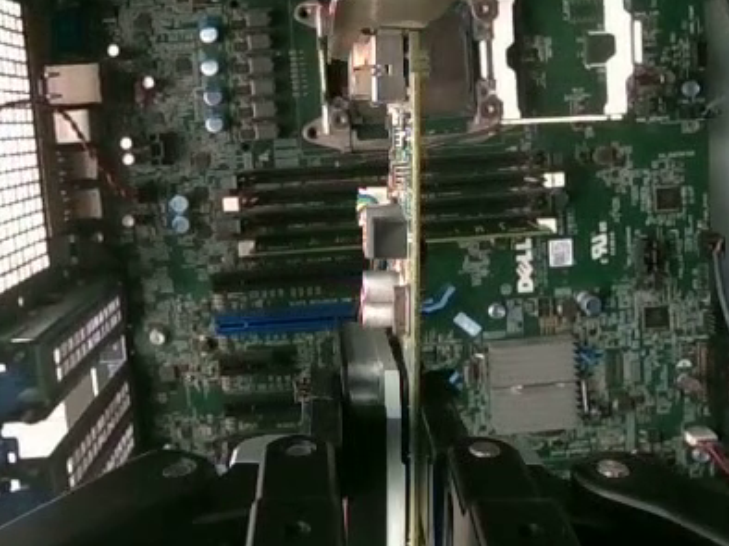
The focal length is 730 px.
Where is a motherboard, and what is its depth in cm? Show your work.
Location: (565, 284)
Edges: (123, 178), (706, 158)
Apparent span = √((706 - 123)² + (178 - 158)²) = 583 px
Physical span ≈ 27.9 cm
Distance = focal length × physical span / apparent span = 730 × 27.9 / 583 = 34.9 cm
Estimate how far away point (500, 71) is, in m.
0.336
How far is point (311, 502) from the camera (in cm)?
8.8
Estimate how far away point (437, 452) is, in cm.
11.4
